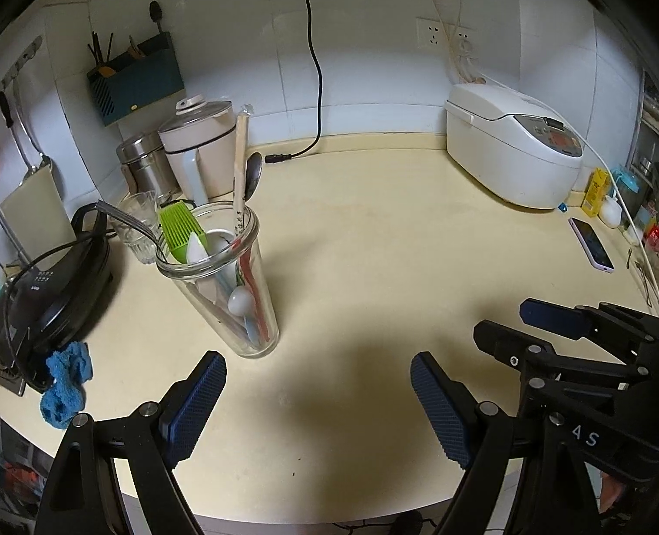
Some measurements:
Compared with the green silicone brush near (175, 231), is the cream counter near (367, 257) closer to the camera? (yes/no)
no
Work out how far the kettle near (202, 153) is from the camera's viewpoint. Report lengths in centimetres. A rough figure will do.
roughly 44 centimetres
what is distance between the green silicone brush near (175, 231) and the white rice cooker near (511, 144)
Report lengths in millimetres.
roughly 502 millimetres
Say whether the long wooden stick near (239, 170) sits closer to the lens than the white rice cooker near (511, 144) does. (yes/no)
yes
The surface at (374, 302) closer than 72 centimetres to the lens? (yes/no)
yes
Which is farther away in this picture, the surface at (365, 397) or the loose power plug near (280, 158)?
the loose power plug near (280, 158)
